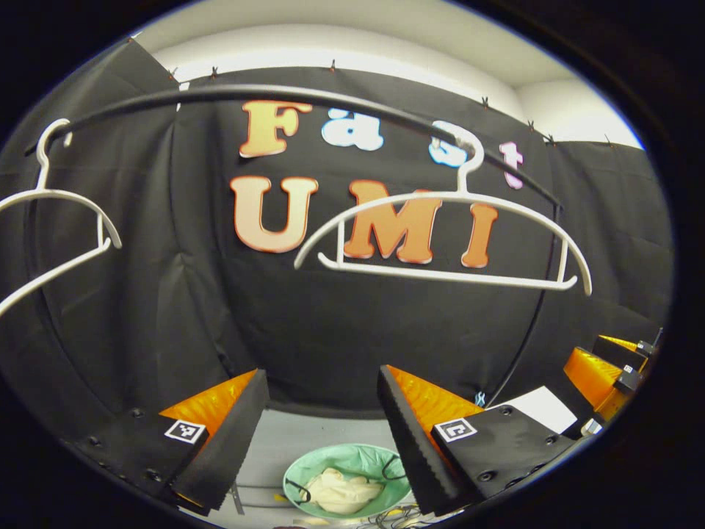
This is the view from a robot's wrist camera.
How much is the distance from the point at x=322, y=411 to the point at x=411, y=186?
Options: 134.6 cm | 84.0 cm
134.6 cm
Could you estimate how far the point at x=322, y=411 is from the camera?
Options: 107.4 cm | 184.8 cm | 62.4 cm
107.4 cm
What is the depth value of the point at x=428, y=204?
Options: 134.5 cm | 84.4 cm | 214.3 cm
84.4 cm
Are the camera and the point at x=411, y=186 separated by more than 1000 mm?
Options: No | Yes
No
